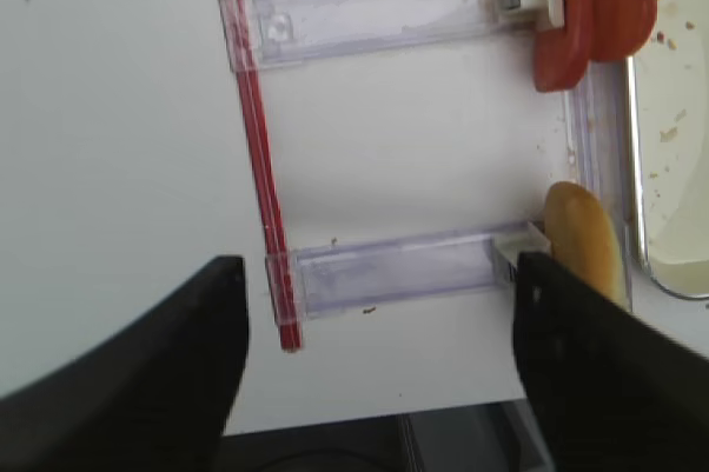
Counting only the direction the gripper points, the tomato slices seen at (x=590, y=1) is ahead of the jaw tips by 6 in.
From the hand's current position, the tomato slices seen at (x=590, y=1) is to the right.
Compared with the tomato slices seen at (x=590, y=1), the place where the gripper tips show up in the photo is lower.
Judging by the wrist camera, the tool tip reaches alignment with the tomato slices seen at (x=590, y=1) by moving up.
